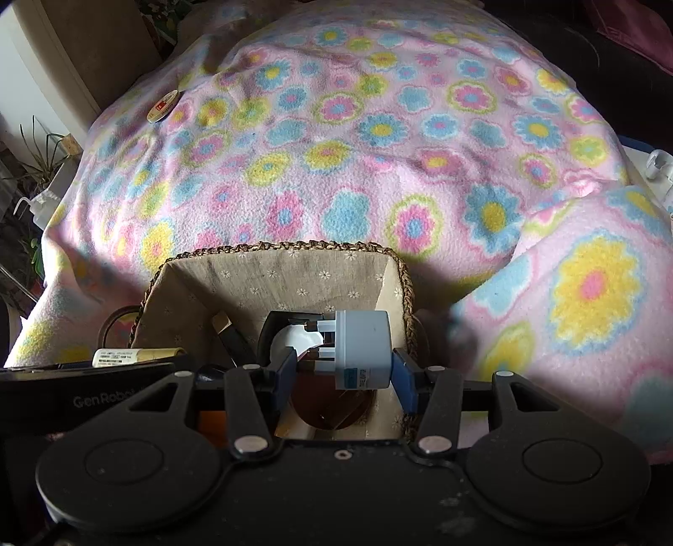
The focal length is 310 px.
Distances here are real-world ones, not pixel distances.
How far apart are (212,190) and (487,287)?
0.277 m

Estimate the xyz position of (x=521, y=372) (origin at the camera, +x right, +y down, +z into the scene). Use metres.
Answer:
(0.083, 0.045, 0.126)

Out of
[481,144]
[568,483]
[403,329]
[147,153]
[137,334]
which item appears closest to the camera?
[568,483]

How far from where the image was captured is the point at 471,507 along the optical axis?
0.038 meters

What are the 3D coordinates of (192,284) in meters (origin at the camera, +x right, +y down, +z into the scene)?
(-0.148, 0.007, 0.280)

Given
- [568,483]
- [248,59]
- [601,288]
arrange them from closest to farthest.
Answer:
[568,483], [601,288], [248,59]

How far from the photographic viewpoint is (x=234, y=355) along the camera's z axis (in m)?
0.281

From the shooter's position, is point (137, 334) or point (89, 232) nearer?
point (137, 334)

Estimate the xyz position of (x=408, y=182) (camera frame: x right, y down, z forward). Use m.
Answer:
(0.056, -0.085, 0.266)

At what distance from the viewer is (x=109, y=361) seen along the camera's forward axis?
16.0cm

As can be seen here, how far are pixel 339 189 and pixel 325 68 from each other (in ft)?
0.851

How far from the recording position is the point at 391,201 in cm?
26.7

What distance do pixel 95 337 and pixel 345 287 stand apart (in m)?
0.247

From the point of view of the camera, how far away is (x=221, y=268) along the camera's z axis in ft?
0.862

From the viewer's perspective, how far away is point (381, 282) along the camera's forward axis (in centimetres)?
25.2

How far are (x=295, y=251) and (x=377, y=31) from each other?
47.5cm

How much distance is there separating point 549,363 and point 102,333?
0.306 metres

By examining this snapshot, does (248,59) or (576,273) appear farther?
(248,59)

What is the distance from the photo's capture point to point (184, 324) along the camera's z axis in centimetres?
27.8

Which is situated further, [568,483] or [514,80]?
[514,80]

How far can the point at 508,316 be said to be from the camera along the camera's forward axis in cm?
16.6

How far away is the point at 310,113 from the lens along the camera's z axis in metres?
0.374

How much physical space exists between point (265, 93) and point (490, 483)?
501 mm
